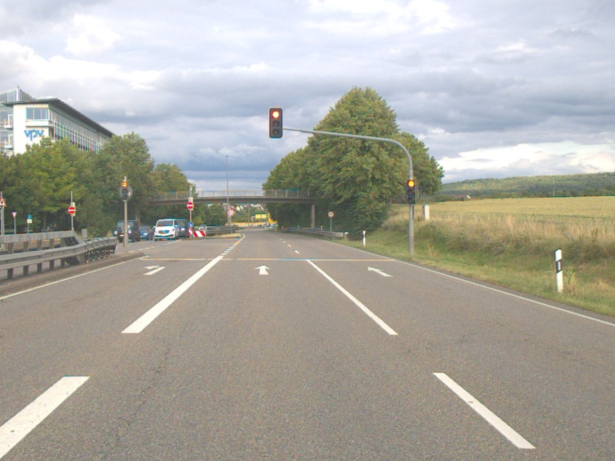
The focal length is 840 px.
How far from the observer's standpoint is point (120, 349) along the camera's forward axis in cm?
988

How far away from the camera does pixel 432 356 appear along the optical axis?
384 inches

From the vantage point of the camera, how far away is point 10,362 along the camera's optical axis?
902 centimetres

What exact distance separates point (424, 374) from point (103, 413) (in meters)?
3.42

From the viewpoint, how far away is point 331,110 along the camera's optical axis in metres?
79.7

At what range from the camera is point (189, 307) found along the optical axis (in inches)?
586

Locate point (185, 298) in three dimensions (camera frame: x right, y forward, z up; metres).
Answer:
(-2.41, 16.49, -1.28)

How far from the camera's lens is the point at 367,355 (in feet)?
31.9

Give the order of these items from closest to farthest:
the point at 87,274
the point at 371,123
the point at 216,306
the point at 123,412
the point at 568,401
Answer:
the point at 123,412 < the point at 568,401 < the point at 216,306 < the point at 87,274 < the point at 371,123

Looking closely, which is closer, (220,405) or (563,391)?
(220,405)

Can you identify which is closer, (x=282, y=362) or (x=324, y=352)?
(x=282, y=362)

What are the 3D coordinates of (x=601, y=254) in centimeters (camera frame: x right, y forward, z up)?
(911, 2637, -70)

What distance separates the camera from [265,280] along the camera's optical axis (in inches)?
849

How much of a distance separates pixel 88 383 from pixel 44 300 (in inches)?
341

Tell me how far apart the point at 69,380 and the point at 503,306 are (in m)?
9.73

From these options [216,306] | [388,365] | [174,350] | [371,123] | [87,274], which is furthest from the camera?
[371,123]

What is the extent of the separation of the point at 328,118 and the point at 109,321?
65.7 metres

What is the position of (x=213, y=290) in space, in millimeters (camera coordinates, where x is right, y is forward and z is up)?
(-2060, 18387, -1261)

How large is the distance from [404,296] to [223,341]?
7.79 meters

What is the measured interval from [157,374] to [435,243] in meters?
41.3

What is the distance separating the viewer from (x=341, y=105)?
79216 mm

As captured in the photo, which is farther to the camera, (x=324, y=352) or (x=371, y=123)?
(x=371, y=123)

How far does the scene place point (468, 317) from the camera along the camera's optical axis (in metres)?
13.8
